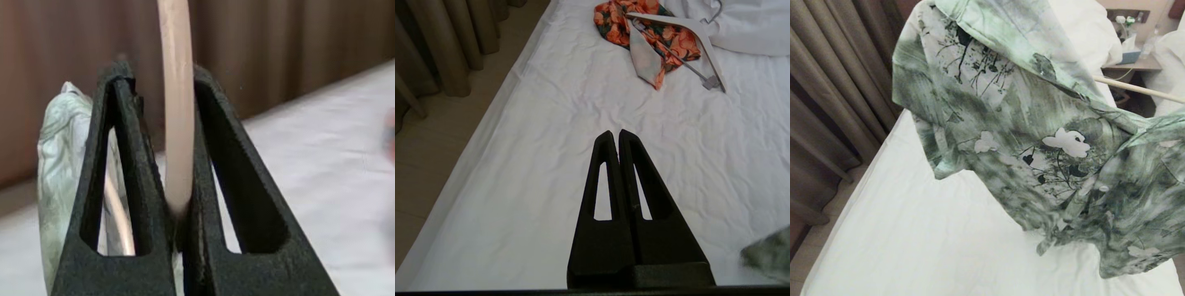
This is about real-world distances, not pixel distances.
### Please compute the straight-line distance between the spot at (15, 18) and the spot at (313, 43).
3.3 feet

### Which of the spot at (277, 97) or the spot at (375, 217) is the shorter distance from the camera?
the spot at (375, 217)

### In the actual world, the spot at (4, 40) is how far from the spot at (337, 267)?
4.0 feet

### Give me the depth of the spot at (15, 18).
5.6 feet

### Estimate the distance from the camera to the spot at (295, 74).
6.9 feet

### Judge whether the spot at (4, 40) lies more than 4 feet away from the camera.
yes

